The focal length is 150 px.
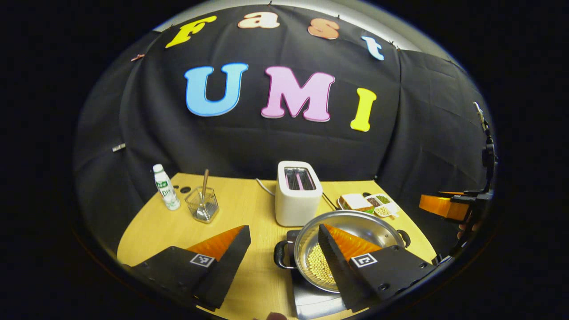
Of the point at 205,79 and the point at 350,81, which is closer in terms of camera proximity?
the point at 205,79

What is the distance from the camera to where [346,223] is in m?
0.283

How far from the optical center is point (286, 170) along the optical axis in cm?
49.5

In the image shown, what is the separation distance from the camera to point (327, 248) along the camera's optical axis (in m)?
0.101

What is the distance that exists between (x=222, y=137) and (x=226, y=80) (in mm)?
332

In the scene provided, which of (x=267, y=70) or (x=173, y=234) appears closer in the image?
(x=173, y=234)

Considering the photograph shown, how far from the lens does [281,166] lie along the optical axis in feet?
1.642

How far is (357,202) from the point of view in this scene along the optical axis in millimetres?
461

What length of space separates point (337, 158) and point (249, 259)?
72.2cm

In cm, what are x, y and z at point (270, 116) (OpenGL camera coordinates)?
(-5.8, 25.4, -65.2)

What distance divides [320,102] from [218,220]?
736 mm

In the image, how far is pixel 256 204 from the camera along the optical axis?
0.522 metres

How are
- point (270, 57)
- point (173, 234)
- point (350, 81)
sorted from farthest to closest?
1. point (350, 81)
2. point (270, 57)
3. point (173, 234)

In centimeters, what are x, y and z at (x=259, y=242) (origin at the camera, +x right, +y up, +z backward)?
(-6.9, -26.7, -35.6)

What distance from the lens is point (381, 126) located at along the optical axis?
0.728 meters

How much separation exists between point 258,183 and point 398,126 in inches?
39.39

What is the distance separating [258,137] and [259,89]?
0.889ft

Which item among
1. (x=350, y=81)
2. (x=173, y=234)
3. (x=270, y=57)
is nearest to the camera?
(x=173, y=234)

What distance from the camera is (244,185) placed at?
2.092 feet

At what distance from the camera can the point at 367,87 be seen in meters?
0.608

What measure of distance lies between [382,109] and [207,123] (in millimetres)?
1020

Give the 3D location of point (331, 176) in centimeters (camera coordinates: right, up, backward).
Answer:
(30.0, -9.3, -84.0)

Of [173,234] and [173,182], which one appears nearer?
[173,234]
